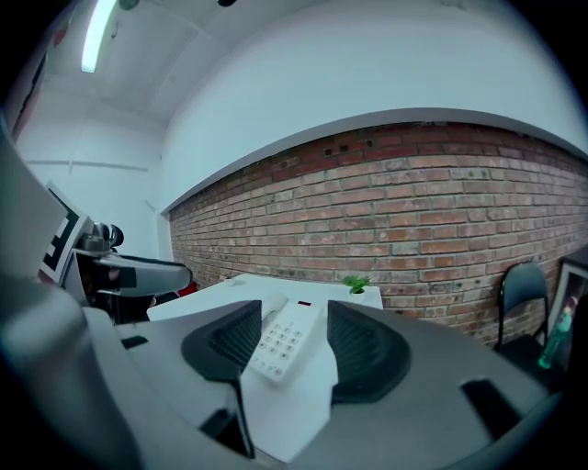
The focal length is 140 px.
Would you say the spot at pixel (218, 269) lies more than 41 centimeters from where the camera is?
Yep.
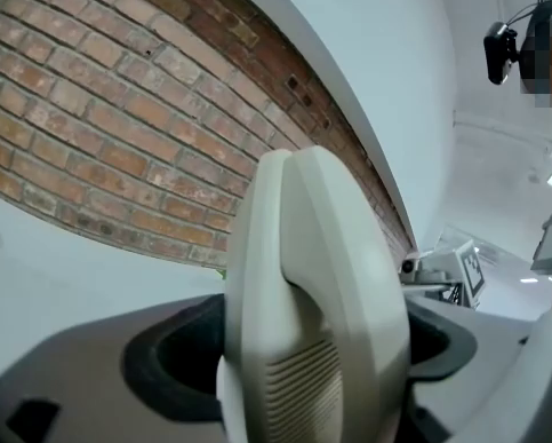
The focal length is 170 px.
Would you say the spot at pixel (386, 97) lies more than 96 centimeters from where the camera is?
Nope.
